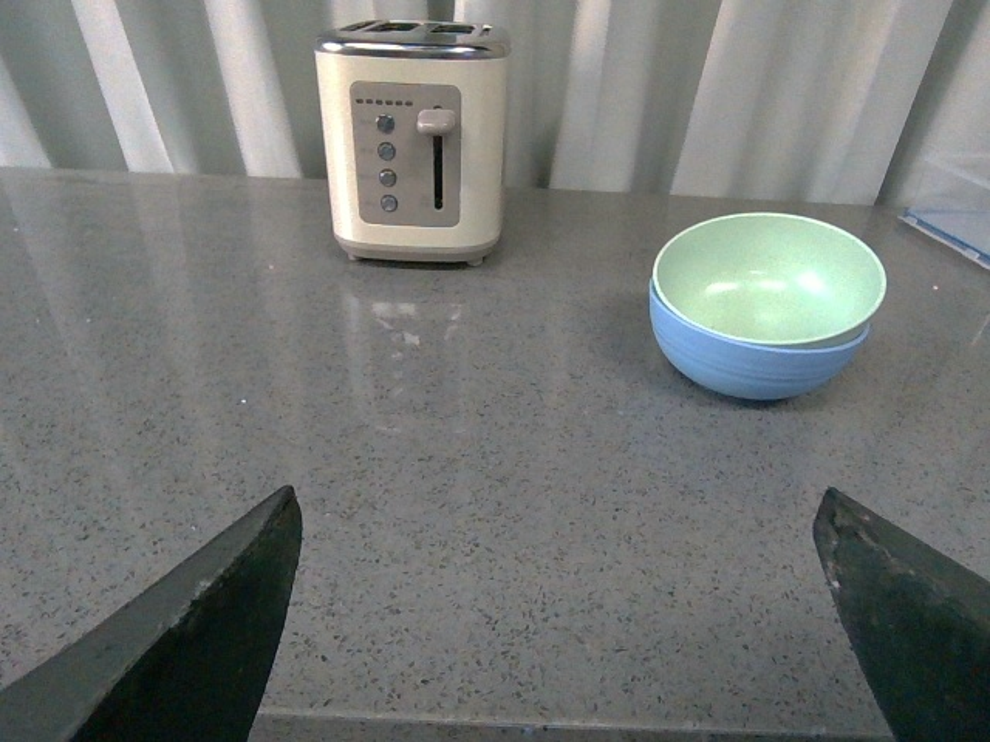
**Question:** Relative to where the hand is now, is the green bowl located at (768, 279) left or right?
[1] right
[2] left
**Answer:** 1

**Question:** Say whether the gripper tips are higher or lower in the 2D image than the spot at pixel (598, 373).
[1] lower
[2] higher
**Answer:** 1

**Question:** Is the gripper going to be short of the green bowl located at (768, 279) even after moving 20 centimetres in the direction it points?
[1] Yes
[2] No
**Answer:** 1

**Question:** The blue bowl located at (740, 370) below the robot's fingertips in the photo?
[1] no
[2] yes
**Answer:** 1

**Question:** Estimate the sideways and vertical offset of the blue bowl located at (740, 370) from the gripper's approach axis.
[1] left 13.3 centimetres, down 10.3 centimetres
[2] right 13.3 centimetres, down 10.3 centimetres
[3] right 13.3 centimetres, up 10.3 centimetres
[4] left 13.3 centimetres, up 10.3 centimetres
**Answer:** 2

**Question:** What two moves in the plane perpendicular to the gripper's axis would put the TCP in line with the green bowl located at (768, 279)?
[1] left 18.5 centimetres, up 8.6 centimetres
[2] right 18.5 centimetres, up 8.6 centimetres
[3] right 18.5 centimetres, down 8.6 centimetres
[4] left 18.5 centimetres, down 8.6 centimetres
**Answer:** 3

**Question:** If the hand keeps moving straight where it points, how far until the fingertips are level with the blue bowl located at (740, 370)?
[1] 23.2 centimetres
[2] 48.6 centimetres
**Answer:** 1

